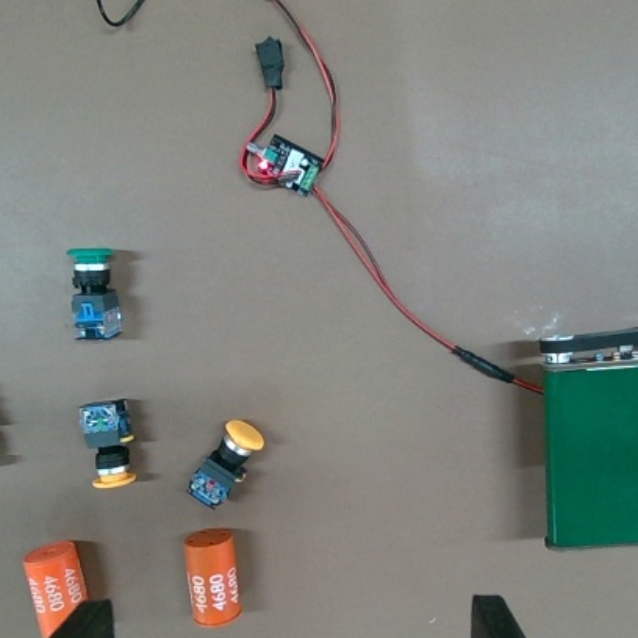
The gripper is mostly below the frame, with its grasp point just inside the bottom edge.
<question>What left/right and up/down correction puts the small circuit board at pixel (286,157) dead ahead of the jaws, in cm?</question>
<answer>left by 3.1 centimeters, up by 22.2 centimeters</answer>
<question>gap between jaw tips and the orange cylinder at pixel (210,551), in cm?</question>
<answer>40.6 centimeters</answer>
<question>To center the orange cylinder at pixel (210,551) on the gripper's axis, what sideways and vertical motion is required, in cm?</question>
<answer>left by 10.3 centimeters, down by 12.4 centimeters</answer>
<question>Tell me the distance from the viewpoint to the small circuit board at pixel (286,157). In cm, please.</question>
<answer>51.6 centimeters</answer>
